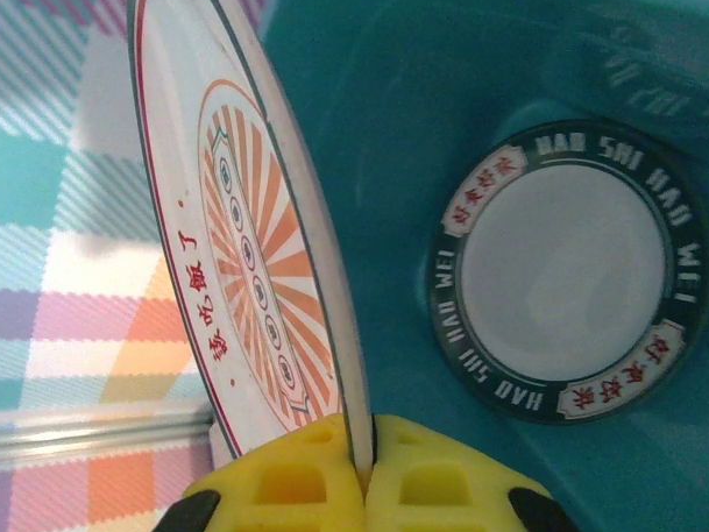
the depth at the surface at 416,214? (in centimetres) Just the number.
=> 34.5
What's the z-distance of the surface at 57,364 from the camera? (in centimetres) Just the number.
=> 51.9
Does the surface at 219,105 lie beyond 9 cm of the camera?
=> yes
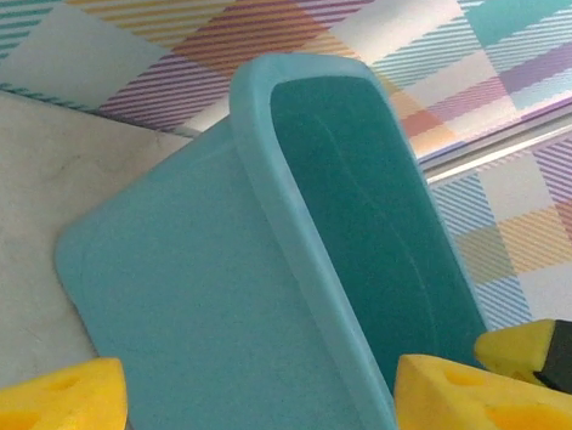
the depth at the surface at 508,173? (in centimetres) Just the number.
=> 79.5
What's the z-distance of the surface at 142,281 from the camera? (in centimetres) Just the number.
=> 25.1
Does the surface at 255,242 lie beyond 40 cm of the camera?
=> no
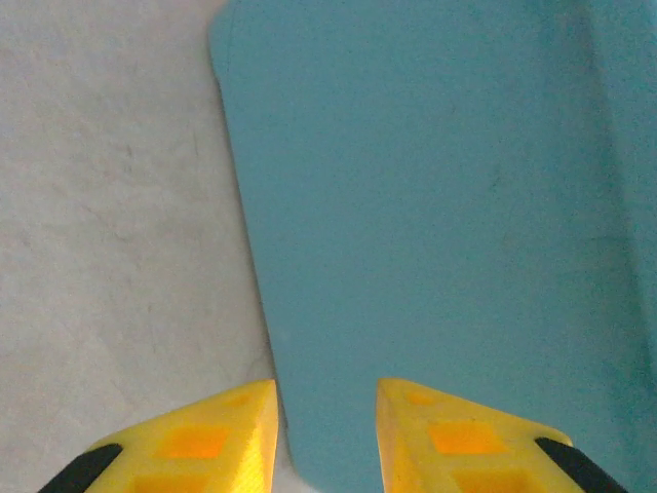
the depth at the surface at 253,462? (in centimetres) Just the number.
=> 6.5
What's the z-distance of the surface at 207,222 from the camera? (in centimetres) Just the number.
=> 20.7
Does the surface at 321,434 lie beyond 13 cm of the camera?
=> yes
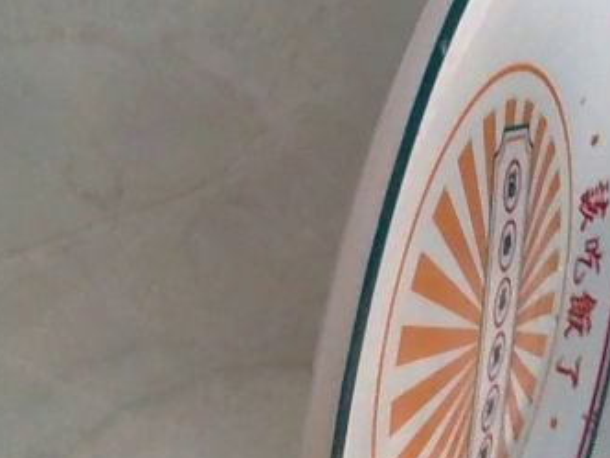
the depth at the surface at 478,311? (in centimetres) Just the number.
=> 14.4
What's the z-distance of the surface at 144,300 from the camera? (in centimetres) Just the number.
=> 16.7
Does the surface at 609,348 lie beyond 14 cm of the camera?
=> yes
